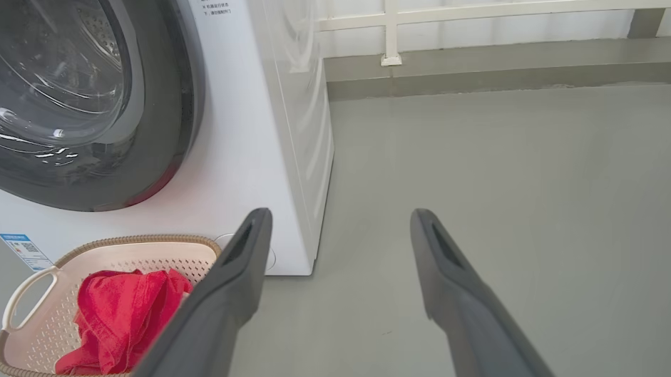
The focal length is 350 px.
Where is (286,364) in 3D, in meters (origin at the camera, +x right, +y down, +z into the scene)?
(-0.072, 0.253, 0.522)

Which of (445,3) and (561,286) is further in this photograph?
(445,3)

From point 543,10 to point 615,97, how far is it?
35.3 cm

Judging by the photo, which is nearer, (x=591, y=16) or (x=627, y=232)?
(x=627, y=232)

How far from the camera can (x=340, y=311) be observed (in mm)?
578

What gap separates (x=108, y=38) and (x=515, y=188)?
775 mm

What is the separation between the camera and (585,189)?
73.3 centimetres

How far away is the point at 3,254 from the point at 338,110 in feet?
3.11

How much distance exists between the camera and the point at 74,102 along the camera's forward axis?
0.46 m

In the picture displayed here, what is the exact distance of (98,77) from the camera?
0.43 metres

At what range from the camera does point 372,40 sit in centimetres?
122.5

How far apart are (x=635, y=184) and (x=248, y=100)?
80.1cm

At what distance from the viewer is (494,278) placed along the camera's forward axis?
598 millimetres

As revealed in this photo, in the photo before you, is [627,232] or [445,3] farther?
[445,3]

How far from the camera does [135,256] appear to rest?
0.58 m

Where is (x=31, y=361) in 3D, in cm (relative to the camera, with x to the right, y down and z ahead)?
(-42.1, 24.0, 47.6)

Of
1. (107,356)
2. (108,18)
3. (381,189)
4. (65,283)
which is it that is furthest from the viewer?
(381,189)

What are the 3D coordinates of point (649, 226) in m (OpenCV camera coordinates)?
(0.568, 0.069, 0.638)

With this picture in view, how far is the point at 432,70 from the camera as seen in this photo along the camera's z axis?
1164mm

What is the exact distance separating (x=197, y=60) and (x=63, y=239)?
476 millimetres

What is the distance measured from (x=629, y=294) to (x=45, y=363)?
870 millimetres

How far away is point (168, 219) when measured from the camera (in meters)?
0.55

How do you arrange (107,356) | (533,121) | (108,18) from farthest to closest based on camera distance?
(533,121) > (107,356) > (108,18)
